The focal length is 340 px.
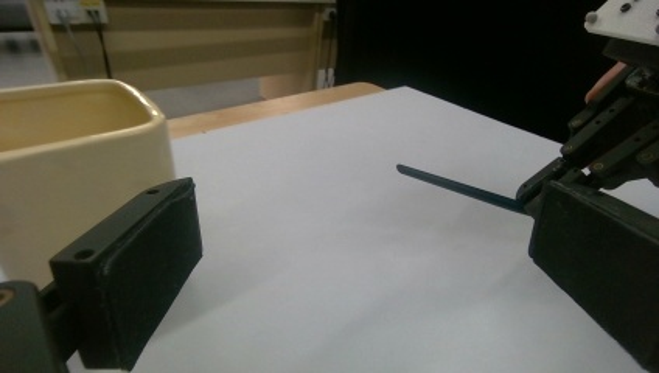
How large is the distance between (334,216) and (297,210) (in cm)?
3.3

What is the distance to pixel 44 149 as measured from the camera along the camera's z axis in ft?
0.436

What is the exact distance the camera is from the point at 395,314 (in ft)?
0.718

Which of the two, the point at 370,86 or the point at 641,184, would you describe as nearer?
the point at 641,184

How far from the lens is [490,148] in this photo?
0.441 metres

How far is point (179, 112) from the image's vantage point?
204.6 cm

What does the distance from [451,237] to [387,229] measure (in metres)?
0.055

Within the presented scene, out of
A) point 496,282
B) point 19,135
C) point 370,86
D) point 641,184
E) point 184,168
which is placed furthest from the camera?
point 370,86

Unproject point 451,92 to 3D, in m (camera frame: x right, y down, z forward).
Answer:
(0.385, -0.298, 1.063)

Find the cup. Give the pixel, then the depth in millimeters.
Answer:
(70, 156), 140 millimeters

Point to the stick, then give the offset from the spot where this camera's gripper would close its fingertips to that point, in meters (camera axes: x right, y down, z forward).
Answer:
(459, 187), offset (0.074, -0.002, 0.106)

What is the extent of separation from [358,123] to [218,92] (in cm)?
213.0

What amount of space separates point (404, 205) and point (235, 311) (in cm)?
18.1

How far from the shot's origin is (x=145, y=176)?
0.167m

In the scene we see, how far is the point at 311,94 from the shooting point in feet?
1.998

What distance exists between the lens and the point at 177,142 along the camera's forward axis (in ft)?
1.237

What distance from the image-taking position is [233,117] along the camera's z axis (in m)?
0.496

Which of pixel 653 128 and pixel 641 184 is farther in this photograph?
pixel 641 184

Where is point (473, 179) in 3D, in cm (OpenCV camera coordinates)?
(16.0, -0.8, 37.4)
